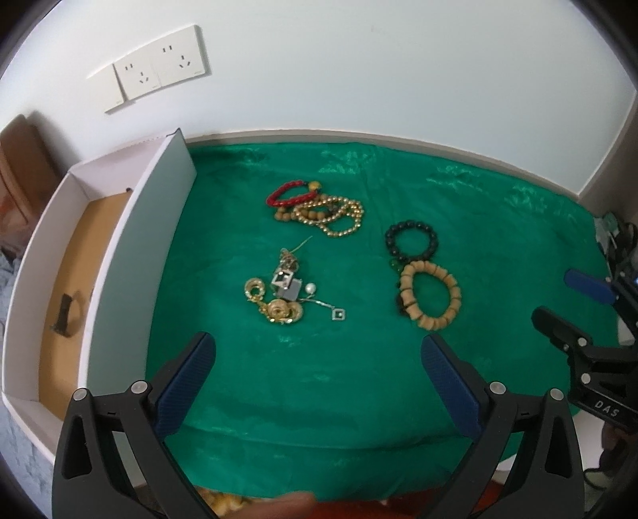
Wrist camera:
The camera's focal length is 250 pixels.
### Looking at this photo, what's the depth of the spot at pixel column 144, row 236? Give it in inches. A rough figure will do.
10 in.

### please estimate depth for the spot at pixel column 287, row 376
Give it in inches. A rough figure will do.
9 in.

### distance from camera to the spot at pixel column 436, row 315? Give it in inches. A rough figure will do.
10 in.

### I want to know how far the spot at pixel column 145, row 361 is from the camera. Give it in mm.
229 mm.

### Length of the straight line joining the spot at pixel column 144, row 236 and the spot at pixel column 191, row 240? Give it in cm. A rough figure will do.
7 cm.

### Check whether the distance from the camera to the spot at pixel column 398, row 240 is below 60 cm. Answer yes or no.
Yes.

